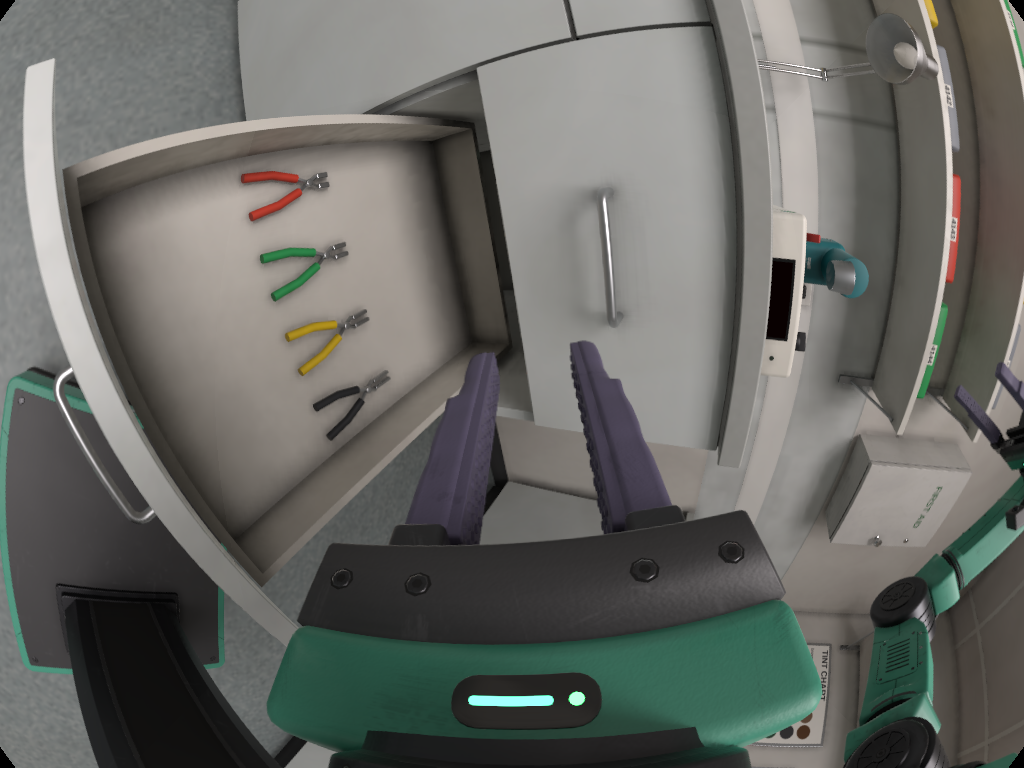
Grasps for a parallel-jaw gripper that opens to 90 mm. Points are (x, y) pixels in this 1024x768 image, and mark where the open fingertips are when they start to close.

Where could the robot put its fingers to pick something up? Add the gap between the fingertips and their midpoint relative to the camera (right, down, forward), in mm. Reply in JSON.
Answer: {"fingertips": [[316, 307], [336, 357]], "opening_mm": 74, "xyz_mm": [-244, -67, 454]}

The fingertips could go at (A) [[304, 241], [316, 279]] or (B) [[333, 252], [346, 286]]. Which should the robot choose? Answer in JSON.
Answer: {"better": "A", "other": "finger_hits_object"}

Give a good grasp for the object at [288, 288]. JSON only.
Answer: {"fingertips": [[302, 239], [315, 286]]}

